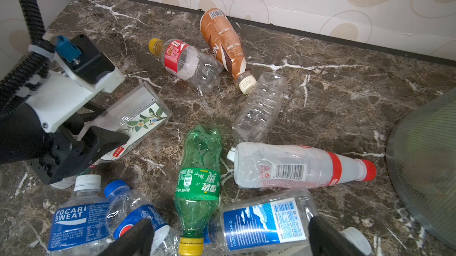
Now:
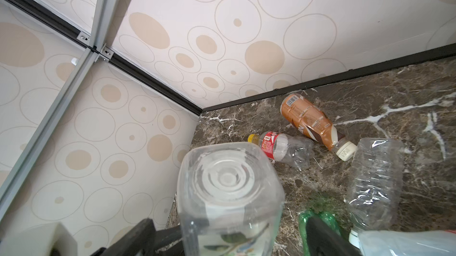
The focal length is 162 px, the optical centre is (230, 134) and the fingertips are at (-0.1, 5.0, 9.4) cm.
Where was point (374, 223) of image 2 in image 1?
[250, 141]
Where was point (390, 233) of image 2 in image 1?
[261, 143]
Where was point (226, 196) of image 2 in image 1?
out of view
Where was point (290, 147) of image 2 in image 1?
[200, 61]
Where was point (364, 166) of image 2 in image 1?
[258, 94]
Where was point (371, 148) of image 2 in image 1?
[268, 80]
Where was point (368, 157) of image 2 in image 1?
[264, 88]
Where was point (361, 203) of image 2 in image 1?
[247, 124]
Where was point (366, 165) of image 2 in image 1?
[260, 93]
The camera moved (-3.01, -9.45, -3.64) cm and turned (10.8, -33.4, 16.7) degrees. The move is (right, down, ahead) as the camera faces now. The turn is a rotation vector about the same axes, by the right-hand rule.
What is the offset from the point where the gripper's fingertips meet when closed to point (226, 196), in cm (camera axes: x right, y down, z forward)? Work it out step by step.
Match in image 1: out of view, so can't triangulate
Estimated depth ≈ 8.7 cm
Right of the camera ≈ -0.2 cm
Down from the camera ≈ 3.1 cm
Offset = (right, down, depth) - fingertips = (-0.2, 3.1, 8.7) - (-0.1, 5.0, 9.4) = (-0.1, -1.9, -0.7) cm
If I closed now, would that point be between the fingertips? no
